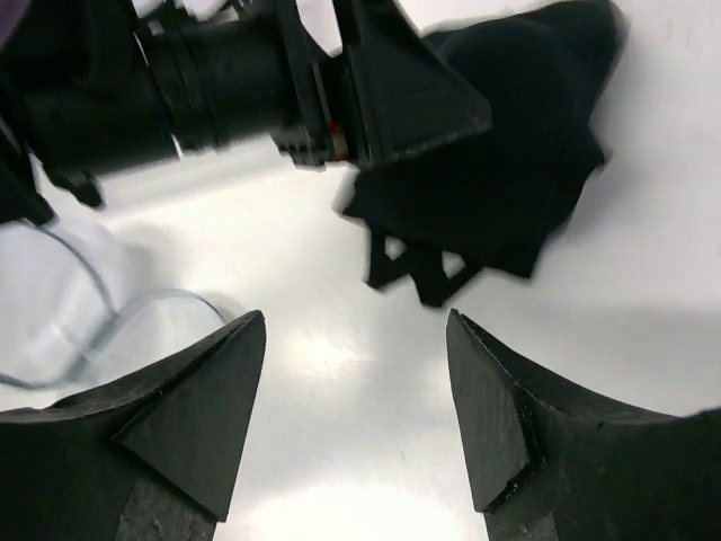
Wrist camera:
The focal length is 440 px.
[request] how far between pixel (395, 121) and the bra at (507, 158)
[a] 0.035m
[b] 0.066m
[c] 0.237m
[d] 0.125m
[reply] d
[request] how far away is pixel (128, 437) from the camera in this shot
[a] 0.020m
[b] 0.068m
[c] 0.045m
[d] 0.030m
[reply] b
[request] How far is it from pixel (311, 285) over to pixel (336, 523)?
[a] 0.195m
[b] 0.488m
[c] 0.771m
[d] 0.308m
[reply] a
[request] Could you estimate how far the bra at (507, 158) is from the camera?
[a] 0.489m
[b] 0.177m
[c] 0.294m
[reply] c
[request] Depth-wise, which is further back, pixel (311, 285) or pixel (395, 121)?
[a] pixel (395, 121)
[b] pixel (311, 285)
[reply] b
